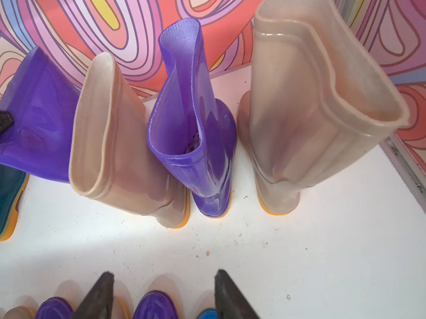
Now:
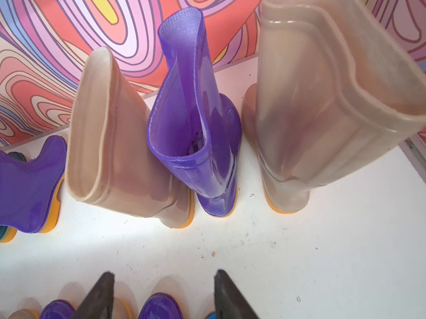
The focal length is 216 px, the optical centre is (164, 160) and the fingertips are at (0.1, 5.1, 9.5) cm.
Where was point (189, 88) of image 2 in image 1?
[186, 93]
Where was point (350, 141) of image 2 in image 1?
[332, 144]
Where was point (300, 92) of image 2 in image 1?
[289, 99]
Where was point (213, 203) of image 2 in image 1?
[208, 203]
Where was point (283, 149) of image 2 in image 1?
[274, 152]
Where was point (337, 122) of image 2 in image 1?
[321, 127]
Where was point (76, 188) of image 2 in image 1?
[79, 184]
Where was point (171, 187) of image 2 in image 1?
[168, 187]
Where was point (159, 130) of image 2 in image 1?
[158, 131]
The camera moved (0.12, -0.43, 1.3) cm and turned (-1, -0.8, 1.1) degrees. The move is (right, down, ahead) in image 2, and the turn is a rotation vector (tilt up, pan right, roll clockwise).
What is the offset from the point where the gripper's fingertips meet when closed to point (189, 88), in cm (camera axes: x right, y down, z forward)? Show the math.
Match in image 1: (186, 93)
Lens distortion: small
Without the rotation = (186, 93) rotated by (1, 0.8, -1.1) degrees = (188, 88)
Parallax in x = 188 - 189 = -1 px, too small to triangulate
Estimated depth: about 21.5 cm
Right of the camera: about 2.4 cm
Down from the camera: about -6.7 cm
From the fingertips = (right, down, depth) - fingertips = (2.4, -6.7, 21.5) - (0.1, 5.1, 9.5) = (2.3, -11.8, 12.0) cm
Between the fingers? no
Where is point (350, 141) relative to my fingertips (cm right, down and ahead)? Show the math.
Match in image 1: (332, 144)
Lens distortion: small
Without the rotation = (332, 144) rotated by (1, 0.8, -1.1) degrees = (337, 137)
Parallax in x = 337 - 350 = -13 px
Pixels from centre = 337 - 164 = 173 px
Depth = (focal length * move right - pixels from centre * move ahead) / parallax = (216 * 0.12 - 173 * 1.3) / (-13) = (25.92 - 224.9) / (-13) = -198.98 / (-13) = 15.3 cm
Right of the camera = (x - centre x) * depth / focal length = (350 - 164) * 15.3 / 216 = 13.2 cm
Down from the camera = (y - centre y) * depth / focal length = (141 - 160) * 15.3 / 216 = -1.3 cm
From the fingertips = (right, down, depth) - fingertips = (13.2, -1.3, 15.3) - (0.1, 5.1, 9.5) = (13.1, -6.4, 5.8) cm
Between the fingers? no
